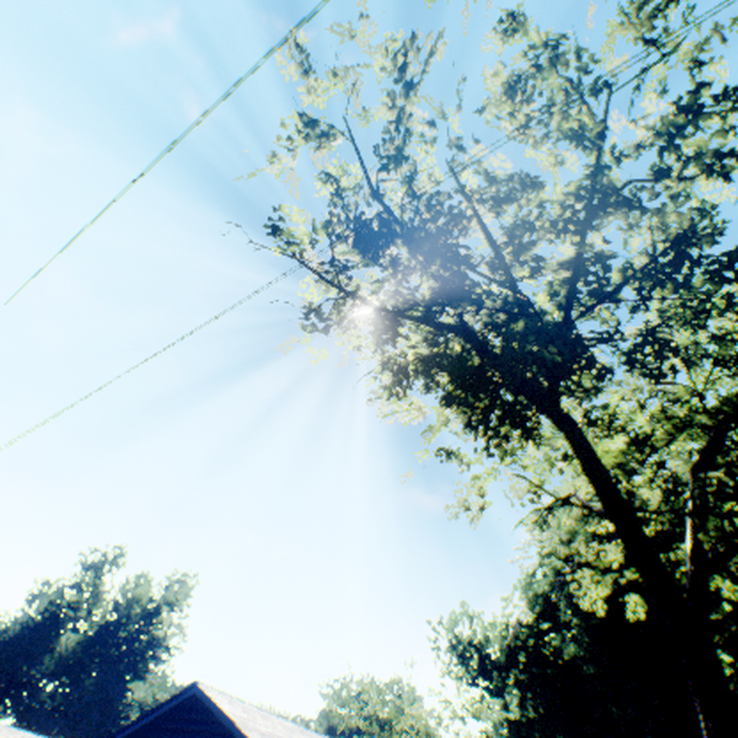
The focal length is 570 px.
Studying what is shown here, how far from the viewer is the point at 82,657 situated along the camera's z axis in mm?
70477

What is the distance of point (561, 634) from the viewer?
104 ft

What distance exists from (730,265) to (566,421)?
436cm

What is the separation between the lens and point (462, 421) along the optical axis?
14.6 metres

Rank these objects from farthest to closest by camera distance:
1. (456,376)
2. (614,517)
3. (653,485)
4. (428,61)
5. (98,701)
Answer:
(98,701)
(653,485)
(456,376)
(428,61)
(614,517)

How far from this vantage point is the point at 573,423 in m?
11.2

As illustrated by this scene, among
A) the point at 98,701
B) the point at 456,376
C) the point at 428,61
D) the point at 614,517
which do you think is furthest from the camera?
the point at 98,701

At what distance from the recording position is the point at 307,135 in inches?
493

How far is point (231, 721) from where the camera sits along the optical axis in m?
13.1

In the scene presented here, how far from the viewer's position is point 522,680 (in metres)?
33.3

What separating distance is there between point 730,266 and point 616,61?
441 cm

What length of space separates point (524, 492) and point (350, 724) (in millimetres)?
66528

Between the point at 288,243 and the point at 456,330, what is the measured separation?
14.4ft

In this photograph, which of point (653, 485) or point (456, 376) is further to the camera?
point (653, 485)

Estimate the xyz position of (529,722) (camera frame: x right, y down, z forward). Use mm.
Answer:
(10301, 22361, 39830)

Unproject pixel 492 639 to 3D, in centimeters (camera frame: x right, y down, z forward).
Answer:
(662, 1425, 3276)

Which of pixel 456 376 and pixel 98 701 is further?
pixel 98 701

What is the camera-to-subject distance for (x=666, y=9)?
7.68m

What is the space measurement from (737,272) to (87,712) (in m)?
89.2

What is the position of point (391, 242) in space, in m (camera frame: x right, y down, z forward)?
(0.54, -3.20, 13.62)

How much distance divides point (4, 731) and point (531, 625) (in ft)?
99.3

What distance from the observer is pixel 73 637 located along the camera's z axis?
74.1m

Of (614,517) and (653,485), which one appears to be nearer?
(614,517)
